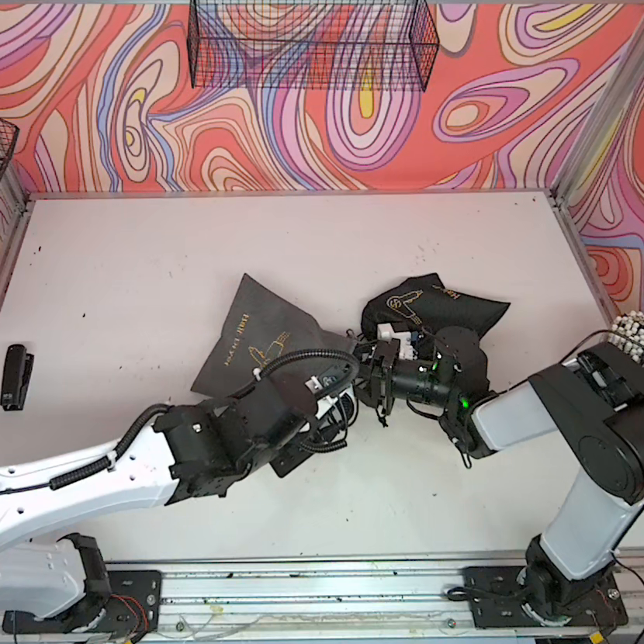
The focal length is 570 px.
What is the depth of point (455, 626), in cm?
73.2
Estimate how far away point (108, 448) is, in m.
0.509
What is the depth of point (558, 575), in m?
0.641
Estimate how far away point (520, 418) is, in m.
0.633
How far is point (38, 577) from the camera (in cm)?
56.5
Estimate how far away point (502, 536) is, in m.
0.809
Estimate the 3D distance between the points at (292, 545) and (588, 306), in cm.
69.6
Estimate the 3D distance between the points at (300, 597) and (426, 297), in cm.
49.9
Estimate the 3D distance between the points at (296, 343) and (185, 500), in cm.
33.4
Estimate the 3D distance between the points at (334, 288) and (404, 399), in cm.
30.1
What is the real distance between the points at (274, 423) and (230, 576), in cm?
34.9
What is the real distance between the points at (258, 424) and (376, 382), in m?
0.291
